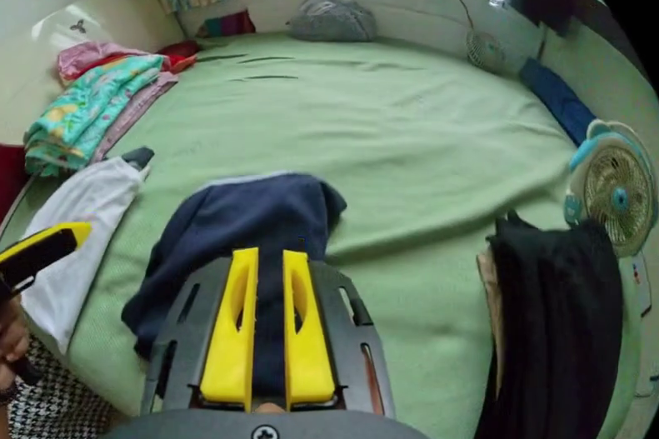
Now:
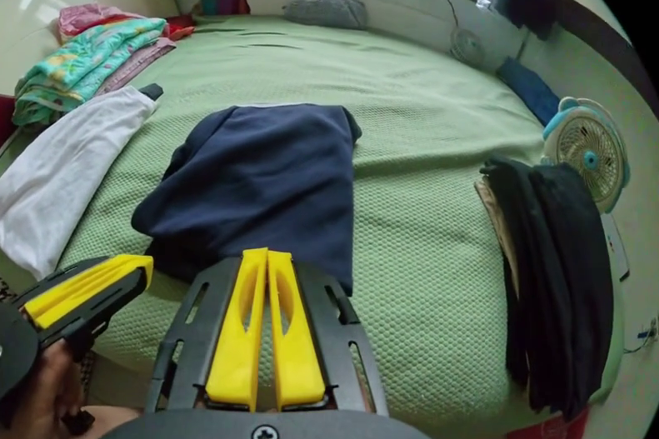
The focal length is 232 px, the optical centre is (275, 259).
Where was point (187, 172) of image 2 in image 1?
[161, 277]
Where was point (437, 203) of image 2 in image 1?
[423, 292]
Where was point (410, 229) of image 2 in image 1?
[384, 327]
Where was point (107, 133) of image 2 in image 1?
[99, 213]
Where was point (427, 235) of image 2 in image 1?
[404, 332]
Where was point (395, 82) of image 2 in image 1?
[399, 115]
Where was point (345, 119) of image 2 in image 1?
[321, 199]
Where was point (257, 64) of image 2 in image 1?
[250, 108]
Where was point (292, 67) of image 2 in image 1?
[285, 110]
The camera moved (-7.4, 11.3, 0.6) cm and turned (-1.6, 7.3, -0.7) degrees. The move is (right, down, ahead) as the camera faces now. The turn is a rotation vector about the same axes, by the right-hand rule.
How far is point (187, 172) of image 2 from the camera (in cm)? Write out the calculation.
In image 1: (161, 277)
Lens distortion: too large to triangulate
Depth: about 23.9 cm
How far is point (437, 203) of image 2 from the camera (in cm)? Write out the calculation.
In image 1: (423, 292)
Lens distortion: too large to triangulate
Depth: about 27.2 cm
